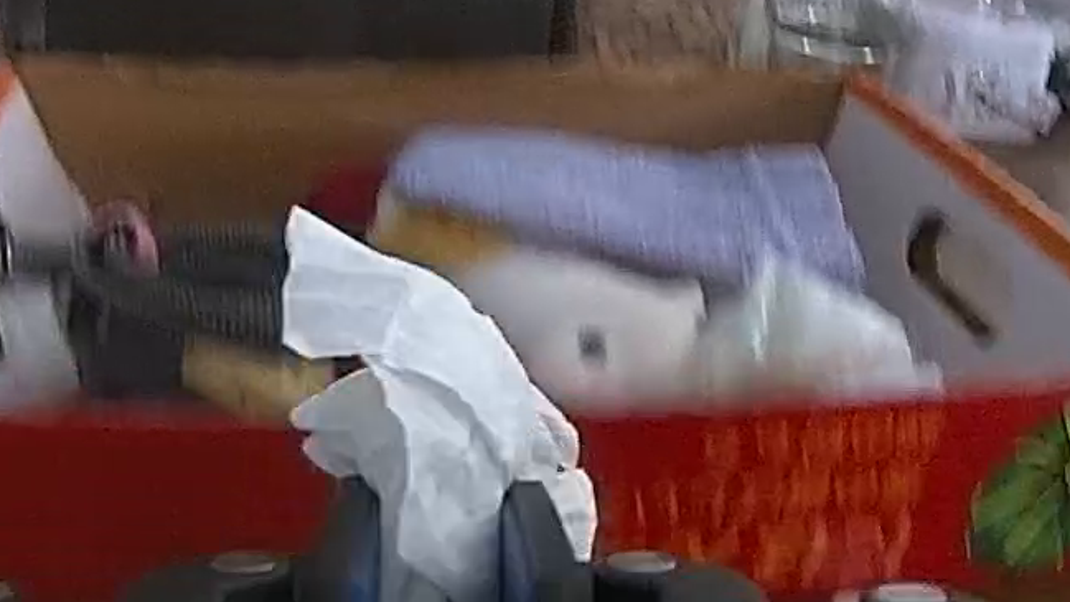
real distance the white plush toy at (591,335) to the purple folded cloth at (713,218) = 80 mm
